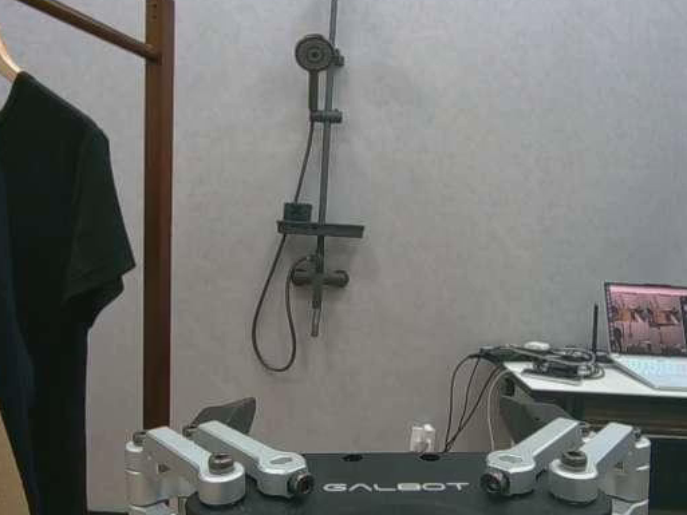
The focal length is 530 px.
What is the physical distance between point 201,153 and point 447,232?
2.870ft

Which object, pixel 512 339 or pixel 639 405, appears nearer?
pixel 639 405

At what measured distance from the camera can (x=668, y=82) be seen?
177.7 cm

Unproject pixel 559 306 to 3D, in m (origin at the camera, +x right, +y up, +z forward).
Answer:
(0.750, -0.174, 1.812)

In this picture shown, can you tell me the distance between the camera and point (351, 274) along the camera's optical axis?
5.952 ft

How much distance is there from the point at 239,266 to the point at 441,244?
2.284 feet

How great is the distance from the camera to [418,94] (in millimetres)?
1787

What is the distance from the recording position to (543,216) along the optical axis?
5.904 feet

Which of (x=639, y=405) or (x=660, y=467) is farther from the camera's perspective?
(x=660, y=467)

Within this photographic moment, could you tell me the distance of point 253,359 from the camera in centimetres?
182.9

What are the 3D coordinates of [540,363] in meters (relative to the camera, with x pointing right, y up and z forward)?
(0.574, -0.309, 1.511)

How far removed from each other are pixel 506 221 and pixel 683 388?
73.9cm

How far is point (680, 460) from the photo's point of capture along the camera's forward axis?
158.4 cm

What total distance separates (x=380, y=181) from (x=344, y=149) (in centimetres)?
16.2

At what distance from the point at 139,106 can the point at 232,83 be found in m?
0.320

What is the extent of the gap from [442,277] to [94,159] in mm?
1375

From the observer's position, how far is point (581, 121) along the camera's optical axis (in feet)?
5.857

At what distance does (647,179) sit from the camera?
1791mm

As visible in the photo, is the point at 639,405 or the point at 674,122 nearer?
the point at 639,405

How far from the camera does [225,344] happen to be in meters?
1.828

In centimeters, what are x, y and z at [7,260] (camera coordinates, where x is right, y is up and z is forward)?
(-30.6, -0.3, 48.1)
